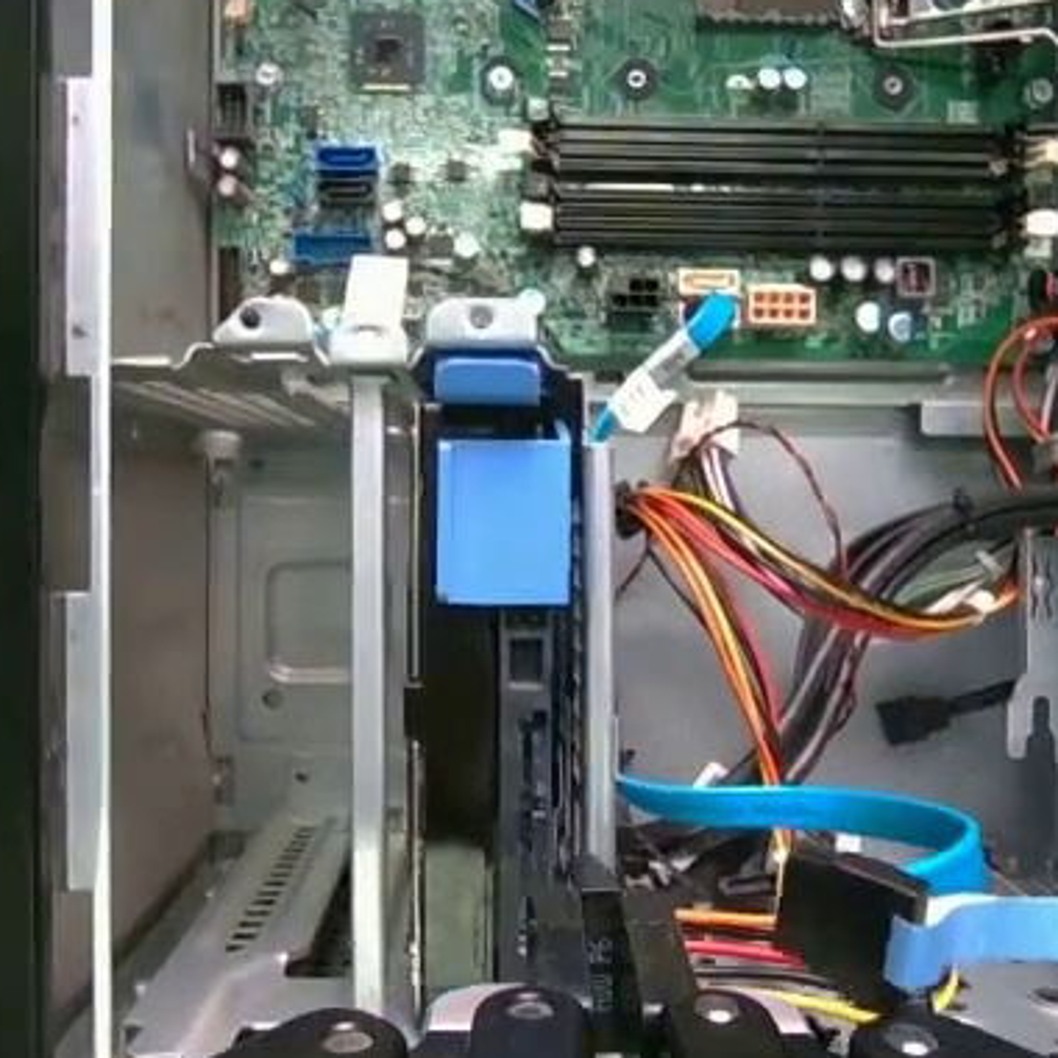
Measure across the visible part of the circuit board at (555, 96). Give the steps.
Real size ≈ 24.1 cm
Opposite edges: (218, 96), (1056, 96)
Size in pixels = 1056 - 218 = 838 px
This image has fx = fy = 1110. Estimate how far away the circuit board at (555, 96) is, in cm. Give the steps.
Distance = focal length × real size / size in pixels = 1110 × 24.1 / 838 = 31.9 cm
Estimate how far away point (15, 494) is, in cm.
15.7
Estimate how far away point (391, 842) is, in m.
0.18
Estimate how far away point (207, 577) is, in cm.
32.5
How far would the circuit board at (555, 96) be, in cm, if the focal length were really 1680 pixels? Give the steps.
Distance = focal length × real size / size in pixels = 1680 × 24.1 / 838 = 48.3 cm
